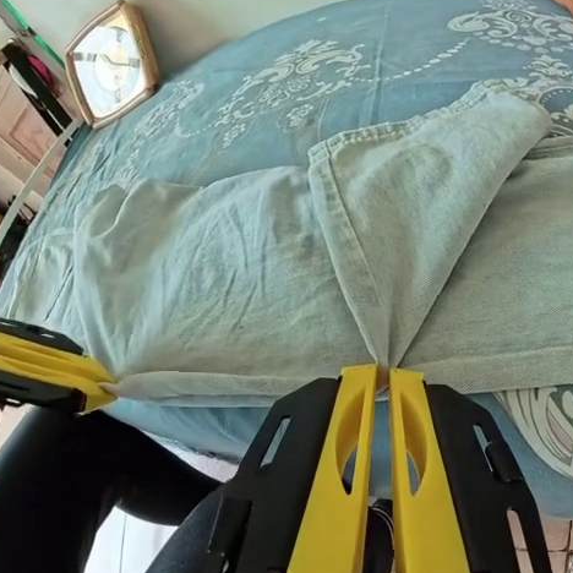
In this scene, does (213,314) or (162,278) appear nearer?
(213,314)

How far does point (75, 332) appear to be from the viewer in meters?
0.467

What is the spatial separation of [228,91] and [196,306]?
602 mm

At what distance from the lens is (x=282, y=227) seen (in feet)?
1.137

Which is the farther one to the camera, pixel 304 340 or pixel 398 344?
pixel 304 340

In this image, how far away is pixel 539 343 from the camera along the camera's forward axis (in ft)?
0.596

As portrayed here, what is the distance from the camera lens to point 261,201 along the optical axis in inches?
14.75

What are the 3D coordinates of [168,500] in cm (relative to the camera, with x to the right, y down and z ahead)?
(-22.6, 34.5, 50.8)

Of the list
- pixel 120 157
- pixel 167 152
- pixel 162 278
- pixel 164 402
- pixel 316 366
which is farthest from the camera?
pixel 120 157

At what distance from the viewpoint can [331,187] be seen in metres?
0.311

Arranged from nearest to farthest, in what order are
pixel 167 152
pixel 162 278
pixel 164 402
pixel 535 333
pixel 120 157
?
pixel 535 333 → pixel 164 402 → pixel 162 278 → pixel 167 152 → pixel 120 157

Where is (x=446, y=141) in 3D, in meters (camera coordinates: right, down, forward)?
(0.137, -0.142, 0.288)

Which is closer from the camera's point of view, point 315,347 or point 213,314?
point 315,347

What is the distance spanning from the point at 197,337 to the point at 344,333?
0.148 metres

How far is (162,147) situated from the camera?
737mm

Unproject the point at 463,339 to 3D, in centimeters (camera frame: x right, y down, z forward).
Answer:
(12.0, 3.3, 21.1)

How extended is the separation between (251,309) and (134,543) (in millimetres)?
1272

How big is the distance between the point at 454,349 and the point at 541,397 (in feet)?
0.226

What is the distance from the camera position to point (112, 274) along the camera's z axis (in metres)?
0.457

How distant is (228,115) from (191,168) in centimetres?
14.6

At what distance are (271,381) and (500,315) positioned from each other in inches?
7.05

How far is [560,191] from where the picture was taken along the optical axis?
0.237m

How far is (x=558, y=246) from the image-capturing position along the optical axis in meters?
0.211
